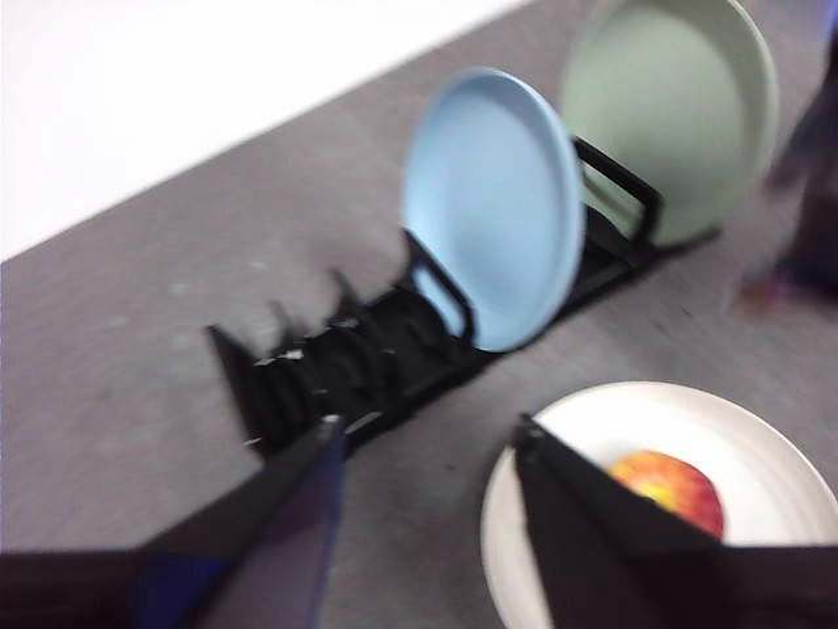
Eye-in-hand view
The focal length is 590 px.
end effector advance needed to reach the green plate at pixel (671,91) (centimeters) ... 38.3
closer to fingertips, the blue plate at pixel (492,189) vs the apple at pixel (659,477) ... apple
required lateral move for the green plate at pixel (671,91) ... right
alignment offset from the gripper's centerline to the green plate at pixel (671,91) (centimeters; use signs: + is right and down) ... [18.8, -7.3]
